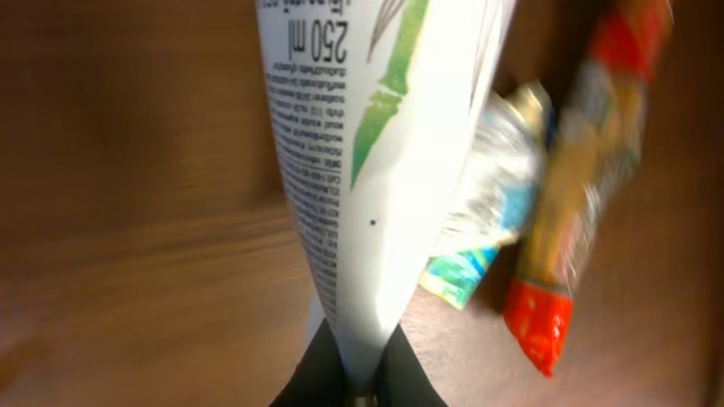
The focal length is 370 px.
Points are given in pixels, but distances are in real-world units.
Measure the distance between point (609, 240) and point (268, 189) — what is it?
356mm

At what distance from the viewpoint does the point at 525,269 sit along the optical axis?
309 mm

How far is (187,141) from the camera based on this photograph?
9.26 inches

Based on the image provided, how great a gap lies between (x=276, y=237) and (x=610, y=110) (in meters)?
0.284

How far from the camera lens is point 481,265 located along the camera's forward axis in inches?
11.66

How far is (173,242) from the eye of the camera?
242mm

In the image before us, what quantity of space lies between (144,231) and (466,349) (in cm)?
28.8

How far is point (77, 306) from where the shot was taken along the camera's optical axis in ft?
0.749

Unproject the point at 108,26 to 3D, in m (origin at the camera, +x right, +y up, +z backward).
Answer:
(-0.146, 0.102, -0.212)

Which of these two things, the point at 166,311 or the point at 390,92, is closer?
the point at 390,92

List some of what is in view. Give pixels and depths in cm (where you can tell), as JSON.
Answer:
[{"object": "clear wrapper", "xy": [497, 170]}, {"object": "white tube", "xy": [373, 135], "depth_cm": 6.1}]

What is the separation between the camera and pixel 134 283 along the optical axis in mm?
237

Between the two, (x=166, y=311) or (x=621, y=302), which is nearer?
(x=166, y=311)

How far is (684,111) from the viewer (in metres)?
0.392

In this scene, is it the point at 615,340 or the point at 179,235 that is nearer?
the point at 179,235

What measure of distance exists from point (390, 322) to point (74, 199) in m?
0.233

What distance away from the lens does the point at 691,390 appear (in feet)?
1.586

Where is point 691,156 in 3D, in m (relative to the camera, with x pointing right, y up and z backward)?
(0.374, 0.051, -0.408)
